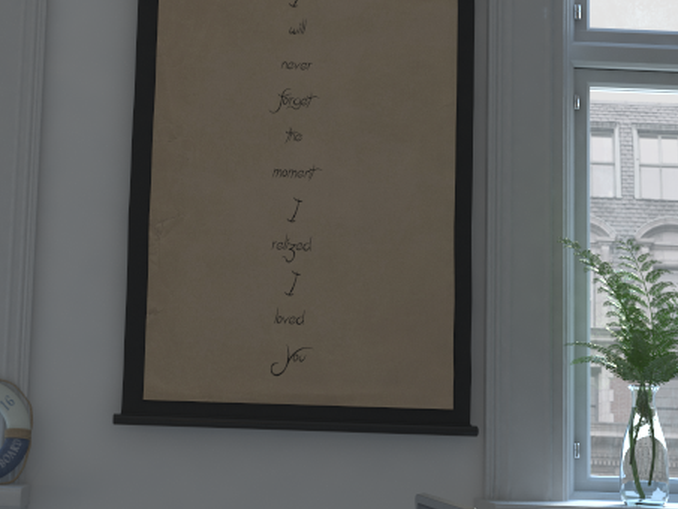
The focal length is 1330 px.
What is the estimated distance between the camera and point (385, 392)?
9.54ft

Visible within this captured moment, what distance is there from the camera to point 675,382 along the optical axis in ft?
10.4

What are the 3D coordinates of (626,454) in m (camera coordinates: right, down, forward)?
(0.61, 0.43, 2.90)

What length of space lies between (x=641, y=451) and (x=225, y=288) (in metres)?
0.95

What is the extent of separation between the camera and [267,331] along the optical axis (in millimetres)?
2893

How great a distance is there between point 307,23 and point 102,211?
2.04 ft

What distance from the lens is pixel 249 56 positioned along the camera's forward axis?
9.67ft

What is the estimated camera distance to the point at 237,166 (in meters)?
2.92

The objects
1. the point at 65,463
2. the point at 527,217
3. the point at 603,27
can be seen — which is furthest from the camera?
the point at 603,27

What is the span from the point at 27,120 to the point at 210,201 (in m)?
0.44

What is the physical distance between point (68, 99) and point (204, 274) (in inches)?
19.8

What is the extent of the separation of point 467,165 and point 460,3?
1.21 feet

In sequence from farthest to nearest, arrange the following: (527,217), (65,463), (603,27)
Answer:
(603,27) > (527,217) > (65,463)

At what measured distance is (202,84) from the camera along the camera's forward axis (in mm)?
2927

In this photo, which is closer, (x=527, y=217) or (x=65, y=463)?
(x=65, y=463)

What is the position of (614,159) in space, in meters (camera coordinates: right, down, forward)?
(0.64, -0.22, 3.21)

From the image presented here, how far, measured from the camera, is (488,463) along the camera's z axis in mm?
2930

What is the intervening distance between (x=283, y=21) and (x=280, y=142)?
275 mm

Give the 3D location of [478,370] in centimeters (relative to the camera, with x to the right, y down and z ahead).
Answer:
(30, 26, 298)

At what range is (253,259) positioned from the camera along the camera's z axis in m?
2.90

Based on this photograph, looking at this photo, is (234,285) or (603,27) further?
(603,27)

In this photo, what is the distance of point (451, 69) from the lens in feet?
9.88
